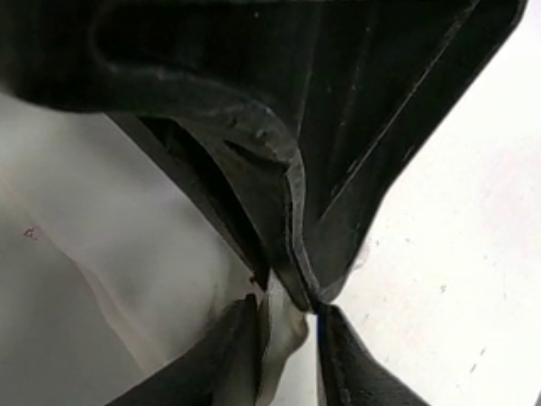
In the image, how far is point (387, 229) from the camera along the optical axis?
0.668 ft

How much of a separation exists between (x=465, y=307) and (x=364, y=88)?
13.4cm

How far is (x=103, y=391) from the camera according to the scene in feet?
0.48

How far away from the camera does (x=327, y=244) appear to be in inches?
4.85

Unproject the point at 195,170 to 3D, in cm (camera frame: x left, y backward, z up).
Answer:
(1.3, -11.4, 0.5)

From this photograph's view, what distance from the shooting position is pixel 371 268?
7.74 inches

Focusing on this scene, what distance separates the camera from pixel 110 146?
0.16 meters

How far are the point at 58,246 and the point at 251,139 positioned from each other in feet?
0.29

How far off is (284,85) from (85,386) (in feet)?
0.33

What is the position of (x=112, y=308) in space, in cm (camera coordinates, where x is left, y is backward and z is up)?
(3.5, -15.0, -2.4)

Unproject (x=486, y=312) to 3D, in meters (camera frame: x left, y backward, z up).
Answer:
(-0.075, -0.223, -0.038)

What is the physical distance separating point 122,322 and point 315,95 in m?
0.09

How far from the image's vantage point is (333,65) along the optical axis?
9.1 cm

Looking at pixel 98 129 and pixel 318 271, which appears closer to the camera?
pixel 318 271

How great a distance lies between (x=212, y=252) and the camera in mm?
166

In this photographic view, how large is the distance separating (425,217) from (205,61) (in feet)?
0.55

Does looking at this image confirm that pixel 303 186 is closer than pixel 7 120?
Yes

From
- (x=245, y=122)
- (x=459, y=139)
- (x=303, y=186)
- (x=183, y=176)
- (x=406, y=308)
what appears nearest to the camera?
(x=245, y=122)

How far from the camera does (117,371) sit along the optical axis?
0.484ft

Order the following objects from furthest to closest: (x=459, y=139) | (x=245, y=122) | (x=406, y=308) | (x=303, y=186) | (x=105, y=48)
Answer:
1. (x=459, y=139)
2. (x=406, y=308)
3. (x=303, y=186)
4. (x=245, y=122)
5. (x=105, y=48)

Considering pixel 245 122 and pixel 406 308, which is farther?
pixel 406 308

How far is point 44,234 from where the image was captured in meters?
0.14

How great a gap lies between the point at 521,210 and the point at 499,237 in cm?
1.9
